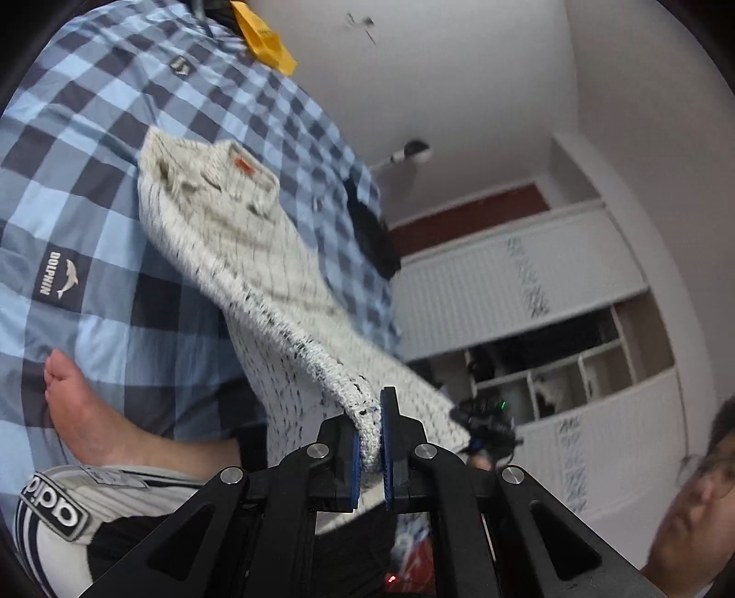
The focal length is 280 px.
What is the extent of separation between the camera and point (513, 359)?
8.380 ft

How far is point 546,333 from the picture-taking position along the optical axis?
2.475m

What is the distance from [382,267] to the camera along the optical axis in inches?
47.26

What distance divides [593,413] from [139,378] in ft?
9.093

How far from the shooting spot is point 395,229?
3360mm

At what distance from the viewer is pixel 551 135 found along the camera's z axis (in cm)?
225.5

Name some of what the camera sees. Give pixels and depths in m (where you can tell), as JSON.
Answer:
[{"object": "blue checked bedspread", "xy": [92, 152]}, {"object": "striped trouser leg", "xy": [60, 511]}, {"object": "yellow bag", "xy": [267, 38]}, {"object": "small orange tag", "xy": [243, 163], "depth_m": 0.528}]

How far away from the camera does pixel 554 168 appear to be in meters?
2.669

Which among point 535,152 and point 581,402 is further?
point 535,152

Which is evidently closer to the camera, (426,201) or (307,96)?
(307,96)

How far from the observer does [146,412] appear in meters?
0.258

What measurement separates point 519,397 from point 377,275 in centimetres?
216.3

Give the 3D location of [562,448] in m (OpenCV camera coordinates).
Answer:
(1.584, 1.085, 1.792)

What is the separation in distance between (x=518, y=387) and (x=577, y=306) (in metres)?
0.985

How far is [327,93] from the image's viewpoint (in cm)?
173.2

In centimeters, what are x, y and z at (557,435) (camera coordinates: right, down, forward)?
(155.7, 98.2, 185.7)

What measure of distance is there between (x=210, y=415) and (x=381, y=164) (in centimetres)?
274.3

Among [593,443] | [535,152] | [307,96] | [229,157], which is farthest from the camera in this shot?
[535,152]
